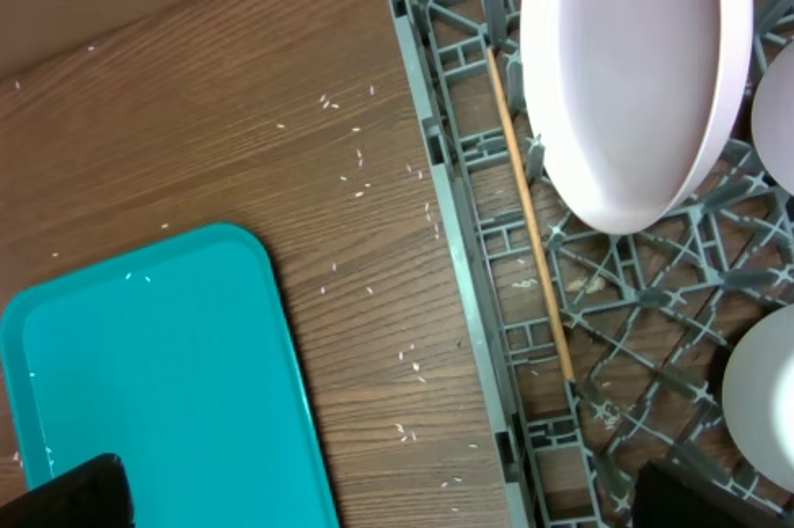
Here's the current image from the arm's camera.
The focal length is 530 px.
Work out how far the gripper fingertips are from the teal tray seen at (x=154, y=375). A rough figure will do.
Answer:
About 44cm.
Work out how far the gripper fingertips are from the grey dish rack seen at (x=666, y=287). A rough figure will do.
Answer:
About 34cm.
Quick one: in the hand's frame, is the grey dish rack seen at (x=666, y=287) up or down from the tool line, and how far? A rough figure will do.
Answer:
Down: 8cm.
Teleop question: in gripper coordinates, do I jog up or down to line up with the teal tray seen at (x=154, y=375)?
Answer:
Down.
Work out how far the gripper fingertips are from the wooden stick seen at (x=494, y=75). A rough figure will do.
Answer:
About 35cm.
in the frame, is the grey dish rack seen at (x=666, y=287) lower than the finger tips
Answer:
No.
